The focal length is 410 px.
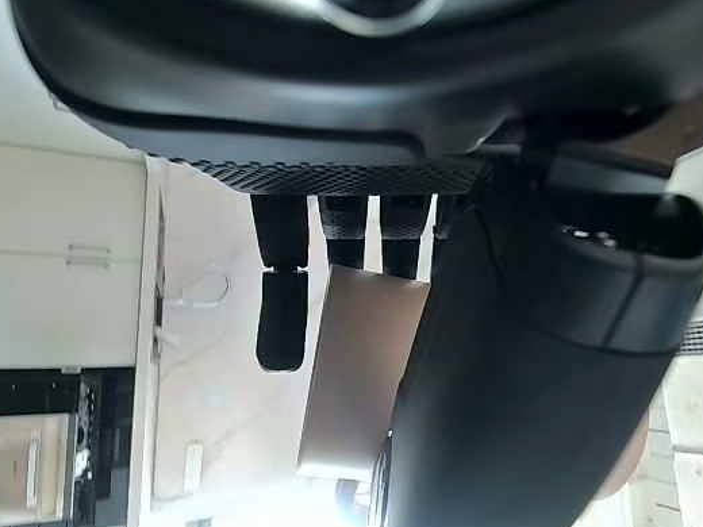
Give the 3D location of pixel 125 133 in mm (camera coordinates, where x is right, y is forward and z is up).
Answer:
(-33, 63, 19)

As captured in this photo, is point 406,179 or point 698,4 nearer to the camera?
point 698,4

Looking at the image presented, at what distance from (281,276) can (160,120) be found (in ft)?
0.223

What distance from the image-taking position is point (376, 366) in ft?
0.353

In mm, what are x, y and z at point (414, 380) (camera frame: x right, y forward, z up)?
(13, 81, -23)

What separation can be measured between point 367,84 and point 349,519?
0.119 meters

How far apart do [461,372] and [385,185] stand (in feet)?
0.129

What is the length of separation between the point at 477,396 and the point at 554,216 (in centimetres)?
3.2

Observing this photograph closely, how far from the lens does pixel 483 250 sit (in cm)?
6.2

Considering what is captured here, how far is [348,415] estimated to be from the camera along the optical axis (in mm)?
106

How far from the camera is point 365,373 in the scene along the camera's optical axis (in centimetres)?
10.8

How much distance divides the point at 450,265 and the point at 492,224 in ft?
0.036

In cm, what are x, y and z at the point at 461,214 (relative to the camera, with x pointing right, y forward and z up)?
(1.9, 6.9, 0.8)

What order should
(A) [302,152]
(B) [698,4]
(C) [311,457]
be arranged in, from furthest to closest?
(C) [311,457] > (A) [302,152] > (B) [698,4]

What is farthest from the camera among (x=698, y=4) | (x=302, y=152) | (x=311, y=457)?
(x=311, y=457)

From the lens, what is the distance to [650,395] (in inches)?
2.39

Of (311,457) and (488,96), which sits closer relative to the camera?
(488,96)

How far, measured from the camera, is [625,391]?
0.197 feet

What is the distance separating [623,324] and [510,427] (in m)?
0.025

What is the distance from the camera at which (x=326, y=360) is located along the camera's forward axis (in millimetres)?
109

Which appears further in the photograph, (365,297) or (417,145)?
(365,297)

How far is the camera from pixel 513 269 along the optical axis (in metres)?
0.059

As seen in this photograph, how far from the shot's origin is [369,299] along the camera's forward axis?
0.113m
